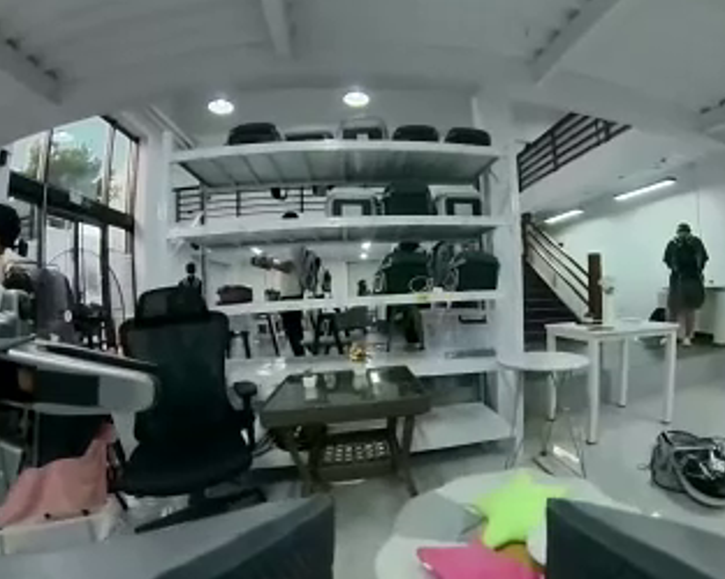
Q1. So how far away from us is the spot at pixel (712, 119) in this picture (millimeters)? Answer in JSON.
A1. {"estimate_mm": 2380}

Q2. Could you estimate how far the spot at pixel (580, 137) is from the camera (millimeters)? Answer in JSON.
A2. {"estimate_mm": 4948}

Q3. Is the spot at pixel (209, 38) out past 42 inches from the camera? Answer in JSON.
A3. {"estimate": true}

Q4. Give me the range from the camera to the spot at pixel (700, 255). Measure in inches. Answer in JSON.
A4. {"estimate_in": 124.0}

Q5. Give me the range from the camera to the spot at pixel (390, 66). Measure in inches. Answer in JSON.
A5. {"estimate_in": 96.4}

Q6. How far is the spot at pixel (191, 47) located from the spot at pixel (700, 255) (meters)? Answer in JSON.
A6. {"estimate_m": 5.771}

